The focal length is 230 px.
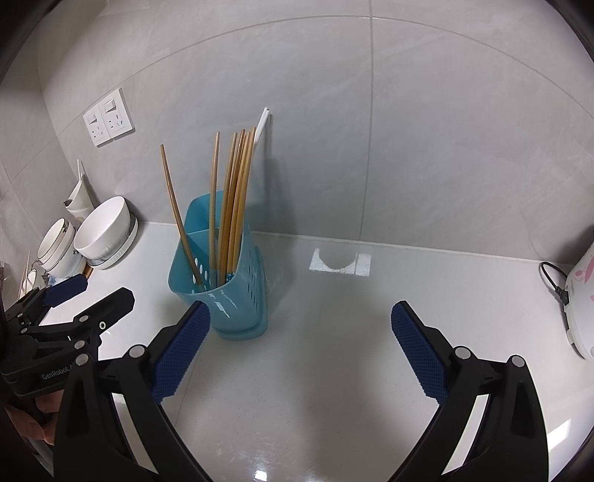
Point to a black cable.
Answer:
(554, 281)

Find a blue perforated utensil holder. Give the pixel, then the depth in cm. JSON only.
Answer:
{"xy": [231, 297], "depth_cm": 20.9}

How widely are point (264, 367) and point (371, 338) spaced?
143mm

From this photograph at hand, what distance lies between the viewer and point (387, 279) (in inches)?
13.02

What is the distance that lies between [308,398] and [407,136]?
335 millimetres

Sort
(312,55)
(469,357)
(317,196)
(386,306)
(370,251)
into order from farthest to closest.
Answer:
1. (370,251)
2. (317,196)
3. (386,306)
4. (312,55)
5. (469,357)

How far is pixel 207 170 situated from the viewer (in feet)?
1.092

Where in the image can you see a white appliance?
[583,300]

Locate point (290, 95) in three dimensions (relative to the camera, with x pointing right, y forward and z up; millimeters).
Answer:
(-14, 227, 169)

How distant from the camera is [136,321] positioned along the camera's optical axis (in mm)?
305

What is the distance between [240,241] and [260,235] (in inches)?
6.66

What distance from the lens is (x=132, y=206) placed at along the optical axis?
45.2cm

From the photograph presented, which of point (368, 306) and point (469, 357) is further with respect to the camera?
point (368, 306)

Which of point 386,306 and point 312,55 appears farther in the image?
point 386,306

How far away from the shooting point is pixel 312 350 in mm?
270

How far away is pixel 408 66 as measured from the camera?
0.168m

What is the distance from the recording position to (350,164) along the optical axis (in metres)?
0.281

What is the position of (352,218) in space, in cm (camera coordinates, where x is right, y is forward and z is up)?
(7.6, 34.7, 3.6)

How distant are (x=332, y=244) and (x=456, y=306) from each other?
23.1 centimetres

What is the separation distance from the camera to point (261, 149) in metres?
0.290
